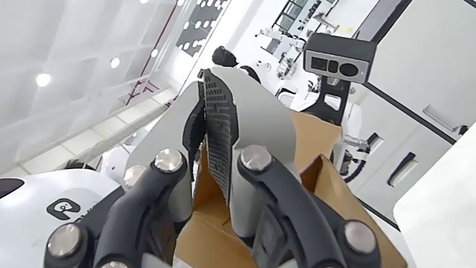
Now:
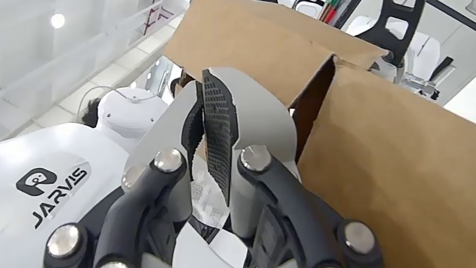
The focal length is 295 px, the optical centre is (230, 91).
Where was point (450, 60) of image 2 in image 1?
[412, 154]
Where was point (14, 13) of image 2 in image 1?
[1, 66]
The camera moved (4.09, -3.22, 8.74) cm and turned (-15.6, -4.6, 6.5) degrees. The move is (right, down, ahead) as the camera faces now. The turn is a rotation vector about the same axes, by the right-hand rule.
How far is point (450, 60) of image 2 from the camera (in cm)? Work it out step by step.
In image 1: (412, 154)
Lens distortion: too large to triangulate
Estimated depth ≈ 86.4 cm
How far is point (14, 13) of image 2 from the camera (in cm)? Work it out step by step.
In image 1: (1, 66)
Lens distortion: small
Without the rotation = (1, 66) rotated by (15.6, 4.6, -6.5) degrees = (21, 11)
Parallax in x = 21 − 14 = 7 px, too small to triangulate
Estimated depth ≈ 387.9 cm
